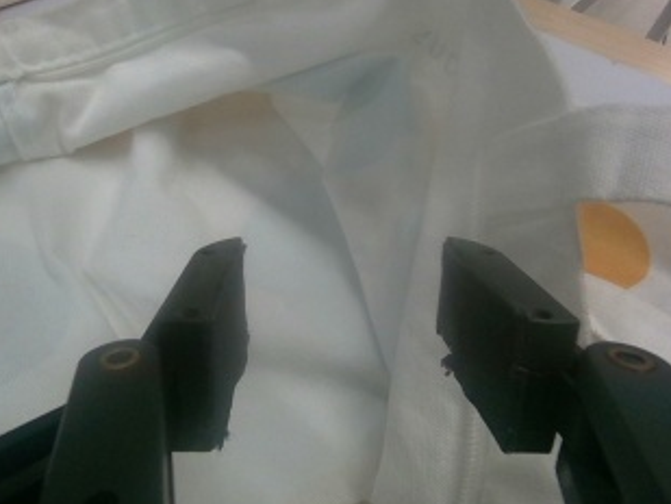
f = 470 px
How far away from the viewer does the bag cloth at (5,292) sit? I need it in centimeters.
approximately 18.5 centimeters
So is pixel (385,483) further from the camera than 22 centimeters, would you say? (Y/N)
N
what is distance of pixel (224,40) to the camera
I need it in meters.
approximately 0.198 meters
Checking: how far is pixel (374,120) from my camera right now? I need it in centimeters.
approximately 19.8 centimeters
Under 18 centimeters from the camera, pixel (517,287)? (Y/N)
Y
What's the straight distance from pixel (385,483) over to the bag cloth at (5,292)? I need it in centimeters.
approximately 16.6 centimeters
